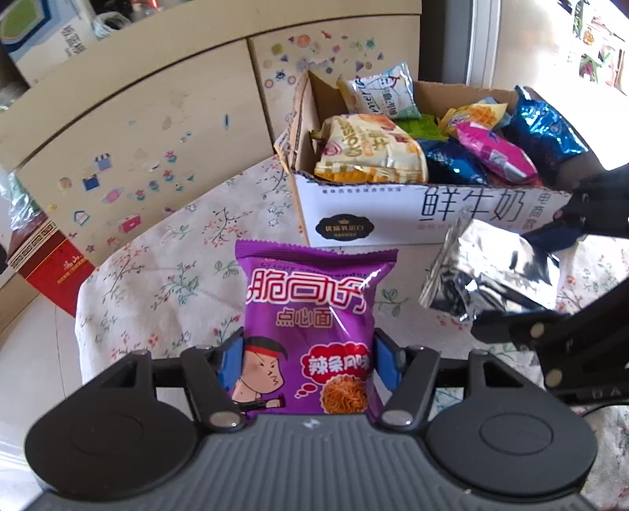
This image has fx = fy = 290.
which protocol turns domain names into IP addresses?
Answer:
DNS
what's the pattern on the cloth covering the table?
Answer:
It has small flowers and leafy sprigs on a pale background.
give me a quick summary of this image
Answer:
A gripper is at a purple snack bag on a floral cloth, with a box of assorted snack packets behind it and a second gripper at a silver packet on the right.
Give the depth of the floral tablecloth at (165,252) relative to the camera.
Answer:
10.5 inches
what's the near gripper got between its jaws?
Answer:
It has a purple snack bag with a cartoon face between its jaws.
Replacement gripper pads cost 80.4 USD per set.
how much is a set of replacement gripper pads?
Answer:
A set costs 80.4 USD.
